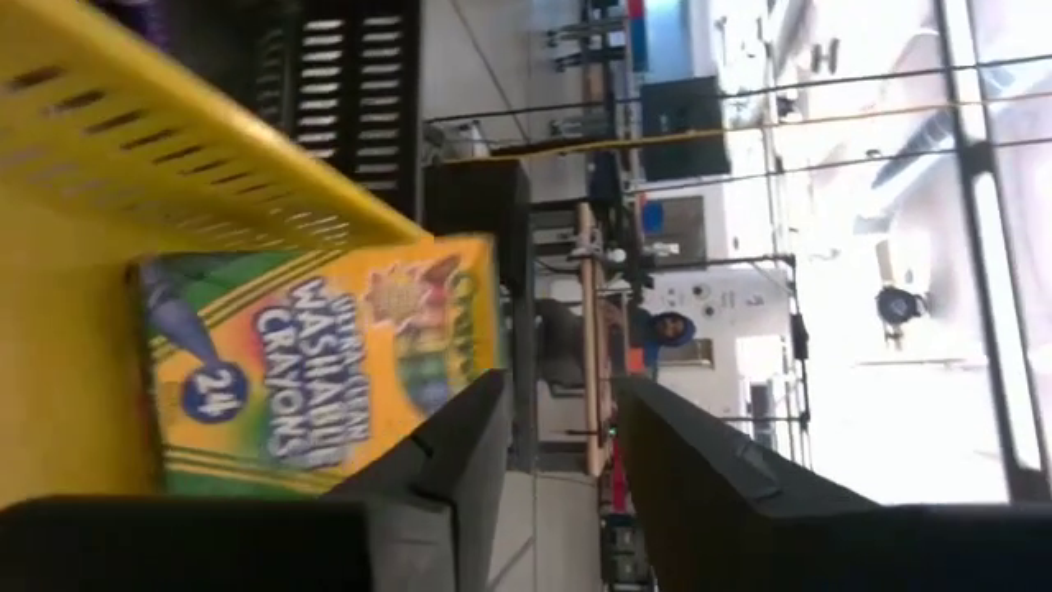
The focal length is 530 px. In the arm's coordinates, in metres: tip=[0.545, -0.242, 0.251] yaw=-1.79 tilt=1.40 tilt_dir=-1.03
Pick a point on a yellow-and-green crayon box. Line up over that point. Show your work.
Yellow-and-green crayon box: pixel (313, 377)
Going straight down, the gripper lands at: (129, 411)
Gap right in the picture ≈ 0.020 m
Gap up in the picture ≈ 0.012 m
Picture right, in the arm's axes = (cos(yaw), sin(yaw)) = (cos(-1.79), sin(-1.79)) = (-0.217, -0.976)
Picture up, in the arm's axes = (-sin(yaw), cos(yaw)) = (0.976, -0.217)
Move = gap right × picture right + gap up × picture up = 0.020 × (-0.217, -0.976) + 0.012 × (0.976, -0.217) = (0.007, -0.022) m
New position = tip + move = (0.545, -0.242) + (0.007, -0.022) = (0.552, -0.264) m
Distance to move = √(0.007² + (-0.022)²) = 0.023 m
Already lined up (within 0.02 m)? 0.023 ≥ 0.02, so no
